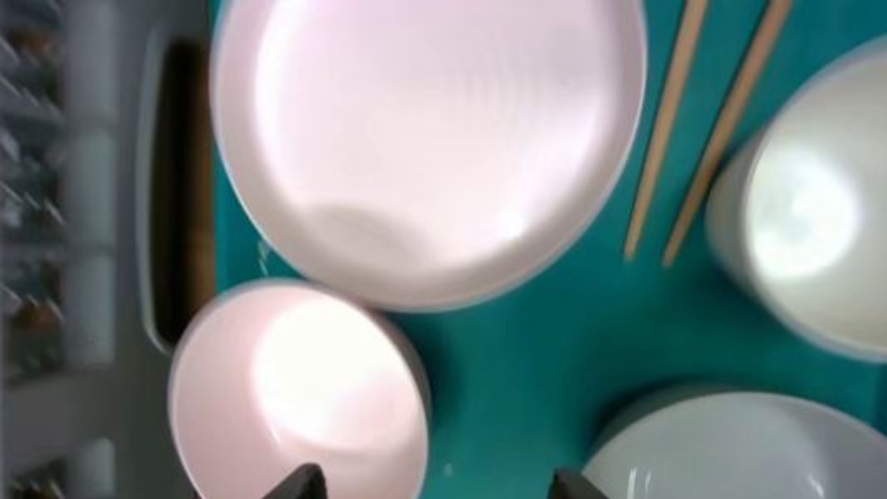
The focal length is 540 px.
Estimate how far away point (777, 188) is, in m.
0.208
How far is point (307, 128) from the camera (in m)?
0.255
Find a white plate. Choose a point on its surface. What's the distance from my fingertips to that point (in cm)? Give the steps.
Where the fingertips would meet: pixel (433, 495), depth ≈ 9.5 cm
White plate: pixel (426, 118), depth ≈ 24.1 cm
Forward = object depth − fingertip depth = 24.1 − 9.5 = 14.6 cm
Right of the fingertips ≈ -0.3 cm
Down from the fingertips ≈ -11.4 cm
Distance = √(forward² + right² + down²) = √(14.6² + (-0.3)² + (-11.4)²) = 18.5 cm
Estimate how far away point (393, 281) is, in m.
0.243
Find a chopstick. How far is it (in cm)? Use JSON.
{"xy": [769, 27], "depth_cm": 19.8}
